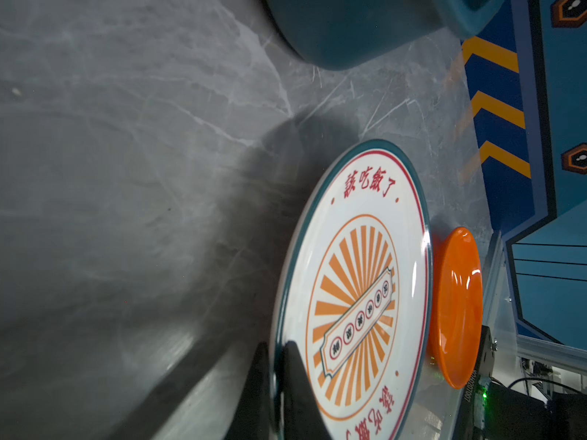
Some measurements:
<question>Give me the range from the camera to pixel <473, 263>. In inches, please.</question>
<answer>about 12.0in</answer>
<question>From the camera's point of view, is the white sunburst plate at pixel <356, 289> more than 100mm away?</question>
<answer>yes</answer>
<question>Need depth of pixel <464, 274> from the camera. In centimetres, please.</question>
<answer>about 29.8cm</answer>
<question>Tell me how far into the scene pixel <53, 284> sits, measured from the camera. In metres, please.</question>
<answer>about 0.067m</answer>
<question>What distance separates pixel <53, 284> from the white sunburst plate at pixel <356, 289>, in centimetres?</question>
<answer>about 14.1cm</answer>
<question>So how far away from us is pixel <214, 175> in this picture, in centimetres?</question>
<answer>about 10.1cm</answer>
